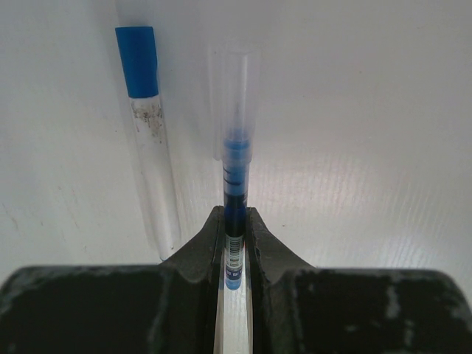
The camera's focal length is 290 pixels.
Question: Could you tell me how long the blue cap at pixel (136, 44) is in the real world in millimetres?
Answer: about 31 millimeters

Question: How far away from the viewer does the blue cap at pixel (136, 44) sit in millimetres?
Answer: about 129 millimeters

Question: In this image, is the blue cap at pixel (136, 44) narrower than 30 millimeters?
Answer: yes

Question: In the actual world, the blue cap at pixel (136, 44) is how far from the blue pen at pixel (241, 60) in millimetres?
Answer: about 49 millimeters

Question: please estimate depth for the blue pen at pixel (241, 60)
Measure in millimetres.
Answer: about 142 millimeters

